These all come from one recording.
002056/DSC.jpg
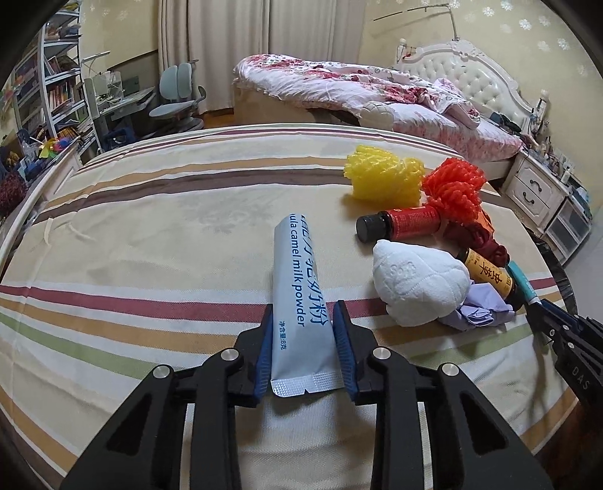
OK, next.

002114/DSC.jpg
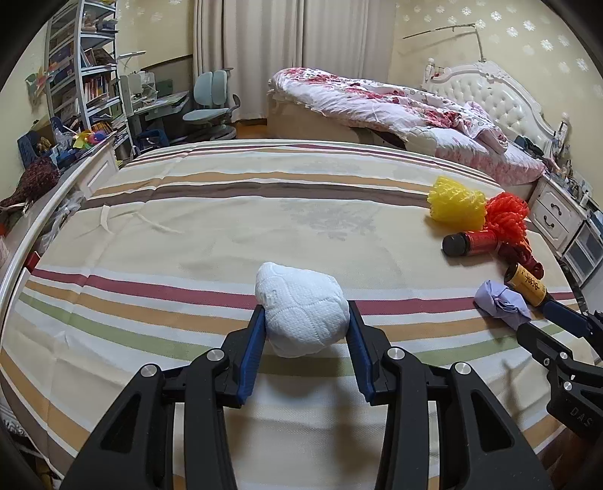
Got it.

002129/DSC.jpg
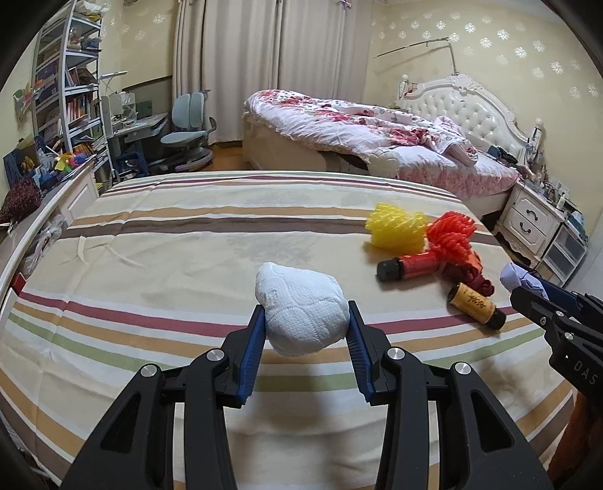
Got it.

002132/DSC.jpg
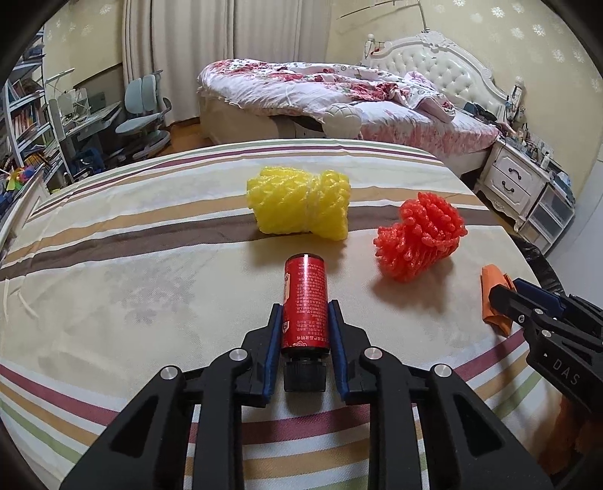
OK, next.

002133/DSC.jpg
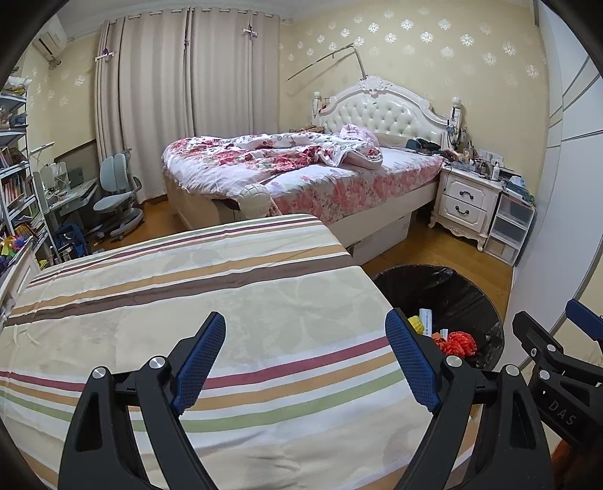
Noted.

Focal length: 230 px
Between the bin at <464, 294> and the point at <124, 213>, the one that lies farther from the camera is the point at <124, 213>.
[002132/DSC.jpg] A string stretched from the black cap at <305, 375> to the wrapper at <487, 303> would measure 14 cm.
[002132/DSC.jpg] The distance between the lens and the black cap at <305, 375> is 9 cm.
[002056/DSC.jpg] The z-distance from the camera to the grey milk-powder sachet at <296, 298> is 11 cm.
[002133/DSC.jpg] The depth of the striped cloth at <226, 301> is 26 cm.
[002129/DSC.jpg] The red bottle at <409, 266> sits 20 cm from the camera.
